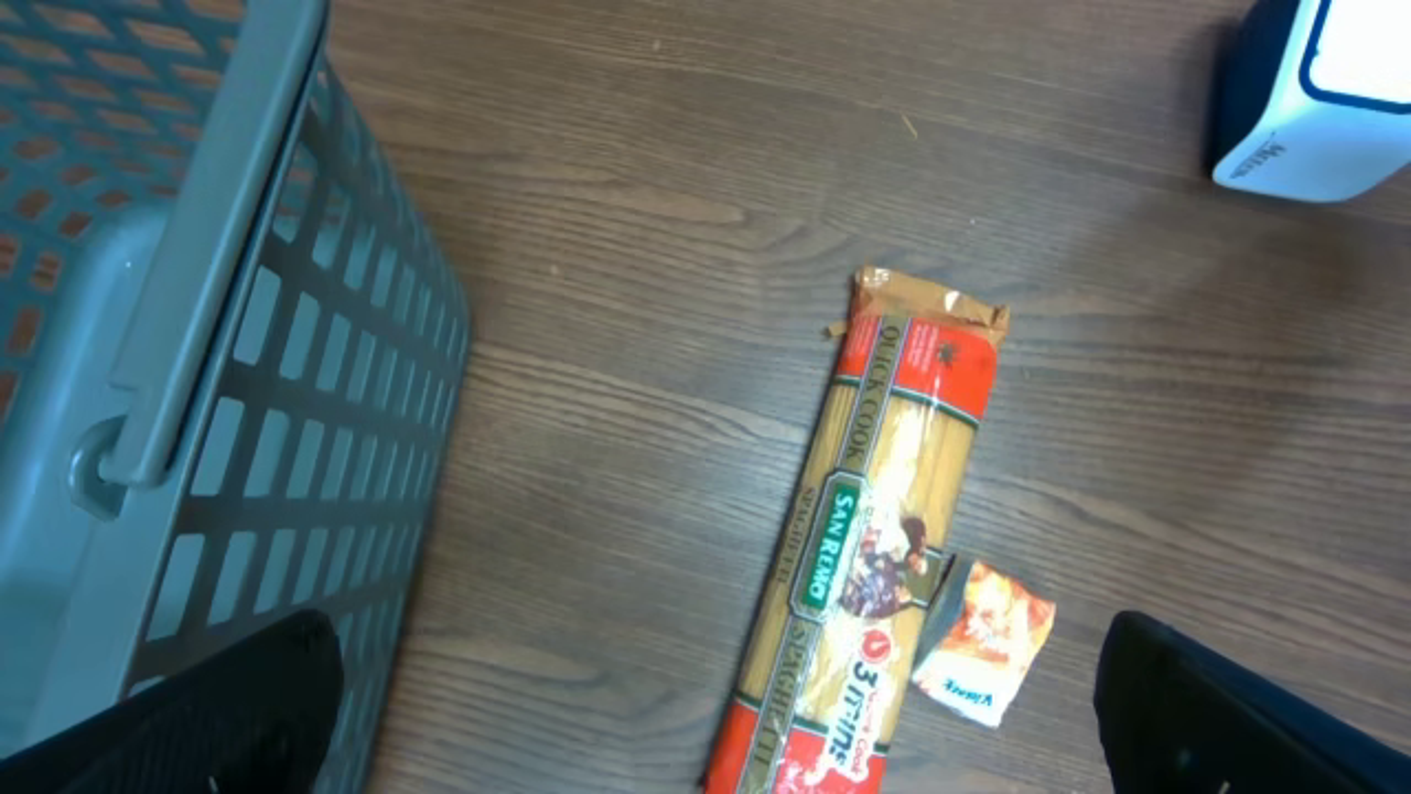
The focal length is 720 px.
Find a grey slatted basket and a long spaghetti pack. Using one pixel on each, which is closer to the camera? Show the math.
Grey slatted basket: at (237, 316), depth ≈ 16.2 cm
Long spaghetti pack: at (854, 574), depth ≈ 37.1 cm
Compare the depths: 16.2 < 37.1
Answer: grey slatted basket
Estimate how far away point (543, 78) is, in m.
0.456
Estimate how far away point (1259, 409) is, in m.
0.424
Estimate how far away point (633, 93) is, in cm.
45.5
